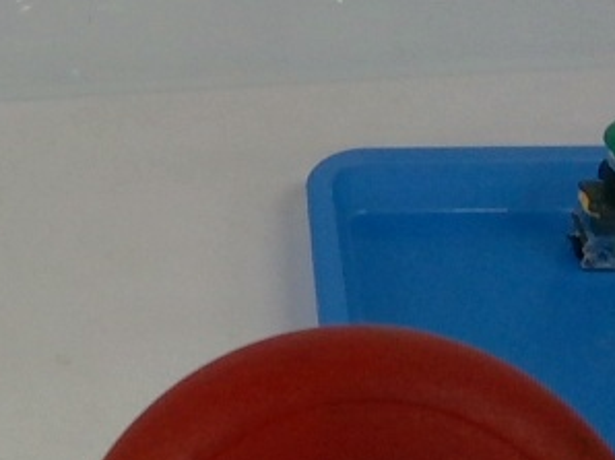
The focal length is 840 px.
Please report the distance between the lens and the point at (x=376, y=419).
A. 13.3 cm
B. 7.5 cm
B. 7.5 cm
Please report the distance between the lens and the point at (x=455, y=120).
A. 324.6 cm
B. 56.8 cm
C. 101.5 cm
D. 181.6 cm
B. 56.8 cm
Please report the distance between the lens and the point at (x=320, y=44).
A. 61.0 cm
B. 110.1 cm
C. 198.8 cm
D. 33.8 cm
A. 61.0 cm
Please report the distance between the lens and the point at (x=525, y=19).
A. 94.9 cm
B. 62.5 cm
B. 62.5 cm
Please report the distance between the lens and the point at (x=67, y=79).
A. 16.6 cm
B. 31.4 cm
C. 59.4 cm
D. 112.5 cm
C. 59.4 cm
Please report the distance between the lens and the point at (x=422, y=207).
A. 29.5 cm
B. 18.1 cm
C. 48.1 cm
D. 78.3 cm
C. 48.1 cm
